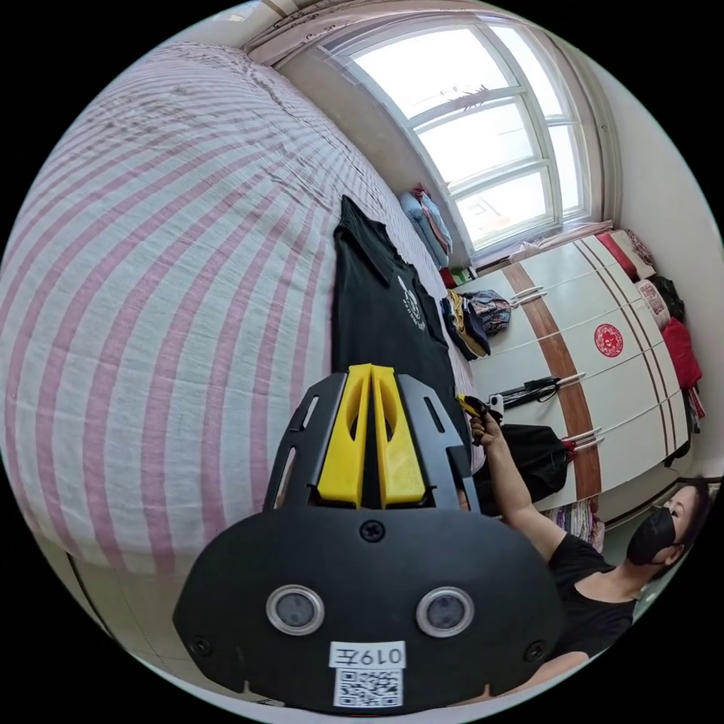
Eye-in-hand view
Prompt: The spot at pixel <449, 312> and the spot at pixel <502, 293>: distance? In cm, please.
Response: 139.0

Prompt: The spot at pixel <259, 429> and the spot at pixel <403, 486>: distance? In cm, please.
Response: 11.8

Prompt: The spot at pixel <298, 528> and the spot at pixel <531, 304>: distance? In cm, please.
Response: 240.1

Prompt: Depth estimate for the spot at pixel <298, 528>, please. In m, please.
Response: 0.045

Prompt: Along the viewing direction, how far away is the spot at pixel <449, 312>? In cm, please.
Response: 104.7

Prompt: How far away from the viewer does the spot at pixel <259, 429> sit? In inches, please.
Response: 5.5

